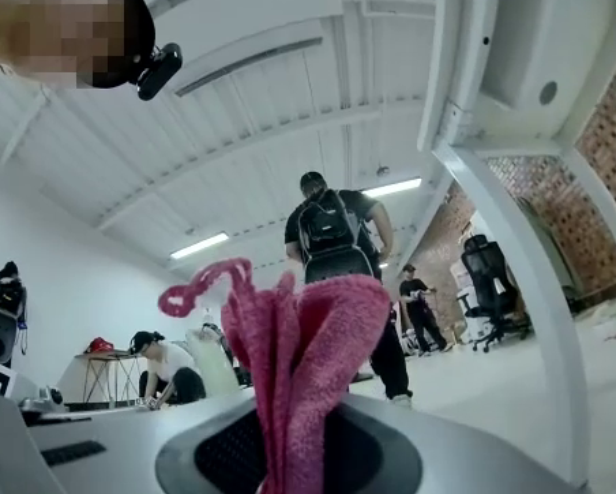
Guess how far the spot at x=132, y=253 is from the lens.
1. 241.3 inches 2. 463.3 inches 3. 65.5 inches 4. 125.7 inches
4.

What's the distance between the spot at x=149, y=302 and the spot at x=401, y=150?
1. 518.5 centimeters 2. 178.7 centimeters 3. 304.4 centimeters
1.

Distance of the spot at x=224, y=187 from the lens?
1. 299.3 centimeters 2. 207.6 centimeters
1.

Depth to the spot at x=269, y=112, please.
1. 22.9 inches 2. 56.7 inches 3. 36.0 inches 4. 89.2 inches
4.

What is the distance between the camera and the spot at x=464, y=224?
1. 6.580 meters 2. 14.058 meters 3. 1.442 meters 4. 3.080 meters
4.

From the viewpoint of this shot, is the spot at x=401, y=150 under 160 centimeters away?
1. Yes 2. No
2.

